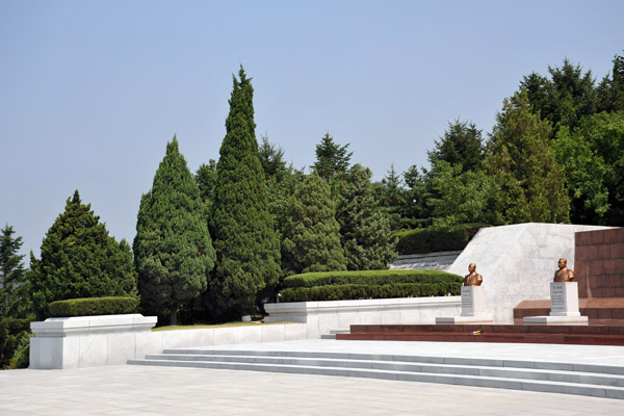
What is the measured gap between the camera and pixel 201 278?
837 inches

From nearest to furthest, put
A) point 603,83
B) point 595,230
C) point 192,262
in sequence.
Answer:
point 192,262 → point 595,230 → point 603,83

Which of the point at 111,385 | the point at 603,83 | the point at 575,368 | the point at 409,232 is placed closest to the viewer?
the point at 575,368

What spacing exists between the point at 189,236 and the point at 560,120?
30154 millimetres

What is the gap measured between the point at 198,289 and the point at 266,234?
3188 millimetres

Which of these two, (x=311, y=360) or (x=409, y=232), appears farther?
(x=409, y=232)

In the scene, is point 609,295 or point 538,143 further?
point 538,143

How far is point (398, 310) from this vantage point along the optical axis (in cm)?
2180

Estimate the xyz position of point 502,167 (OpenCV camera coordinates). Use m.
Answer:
(8.08, -1.70, 29.98)

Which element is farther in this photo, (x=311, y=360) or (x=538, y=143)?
(x=538, y=143)

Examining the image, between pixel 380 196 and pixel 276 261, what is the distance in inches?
834

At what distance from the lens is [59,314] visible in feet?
55.5

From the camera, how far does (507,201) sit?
28.8 metres

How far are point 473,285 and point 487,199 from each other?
1000cm

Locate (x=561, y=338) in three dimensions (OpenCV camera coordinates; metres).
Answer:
(5.25, 2.75, 14.92)

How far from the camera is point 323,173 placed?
48.3 m

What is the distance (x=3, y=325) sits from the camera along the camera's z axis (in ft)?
162

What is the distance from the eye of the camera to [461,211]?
29703 millimetres

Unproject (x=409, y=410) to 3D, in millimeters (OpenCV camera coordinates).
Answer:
(1183, 2460, 8609)

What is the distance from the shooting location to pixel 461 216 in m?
29.3

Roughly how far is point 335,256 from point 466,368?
14224 mm

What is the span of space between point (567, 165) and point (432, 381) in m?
22.6

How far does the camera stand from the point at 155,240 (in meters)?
21.0
